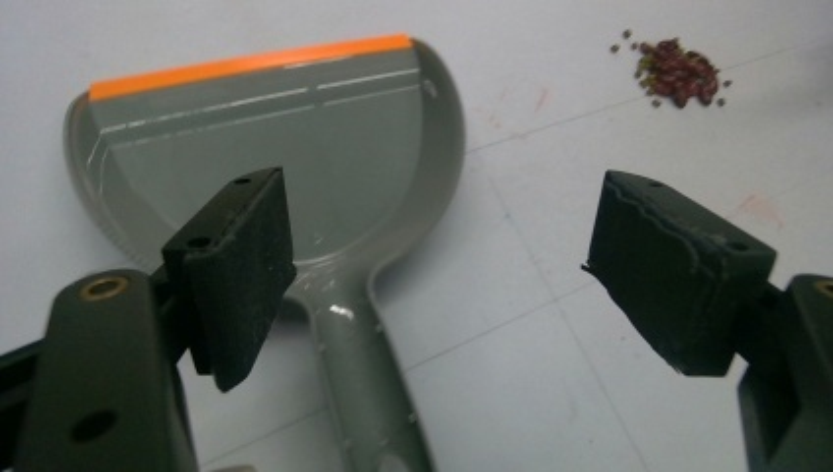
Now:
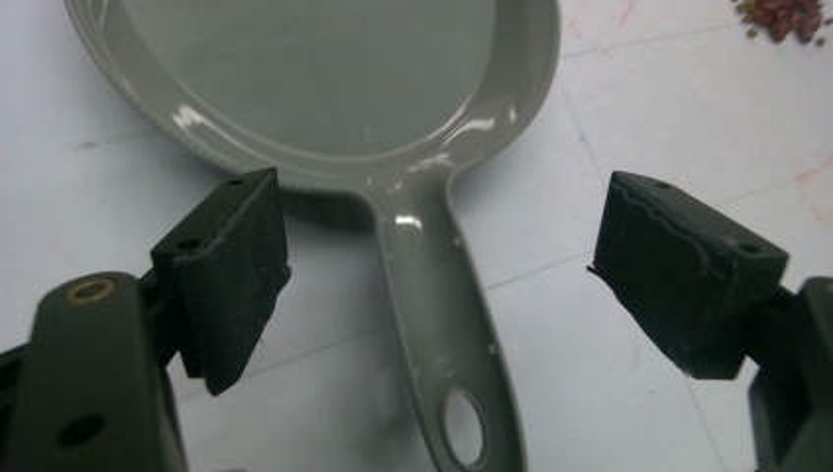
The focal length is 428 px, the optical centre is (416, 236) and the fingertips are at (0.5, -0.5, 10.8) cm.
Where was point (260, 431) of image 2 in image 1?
out of view
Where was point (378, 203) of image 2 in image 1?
[311, 302]
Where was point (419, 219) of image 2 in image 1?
[351, 310]
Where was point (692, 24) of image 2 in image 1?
[601, 102]
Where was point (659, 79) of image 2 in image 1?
[575, 154]
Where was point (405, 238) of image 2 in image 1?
[341, 327]
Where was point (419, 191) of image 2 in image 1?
[350, 285]
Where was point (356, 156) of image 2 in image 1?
[304, 258]
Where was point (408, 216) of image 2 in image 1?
[343, 307]
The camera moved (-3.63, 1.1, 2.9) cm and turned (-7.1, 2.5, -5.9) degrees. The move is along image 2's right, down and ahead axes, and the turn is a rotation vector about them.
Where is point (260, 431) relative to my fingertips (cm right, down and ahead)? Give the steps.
Same point in image 1: out of view, so can't triangulate
Depth by eye ≈ 13.9 cm
Right of the camera = (x - centre x) × depth / focal length = (260 - 416) × 13.9 / 428 = -5.1 cm
Down from the camera = (y - centre y) × depth / focal length = (431 - 236) × 13.9 / 428 = 6.3 cm
From the fingertips = (right, down, depth) - fingertips = (-5.1, 6.3, 13.9) - (0.5, -0.5, 10.8) = (-5.6, 6.8, 3.1) cm
Between the fingers? no
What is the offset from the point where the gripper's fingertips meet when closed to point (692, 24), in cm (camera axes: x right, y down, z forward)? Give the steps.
Same point in image 1: (601, 102)
Lens distortion: small
Without the rotation = (601, 102) rotated by (7.1, -2.5, 5.9) degrees = (603, 64)
Shift in x = 603 - 692 = -89 px
Pixels from centre = 603 - 416 = 187 px
Depth = (focal length × move right - pixels from centre × move ahead) / shift = (428 × (-3.63) - 187 × 2.9) / (-89) = (-1553.64 - 542.3) / (-89) = -2095.94 / (-89) = 23.5 cm
Right of the camera ≈ 15.3 cm
Down from the camera ≈ -11.8 cm
From the fingertips = (right, down, depth) - fingertips = (15.3, -11.8, 23.5) - (0.5, -0.5, 10.8) = (14.8, -11.3, 12.7) cm
Between the fingers? no
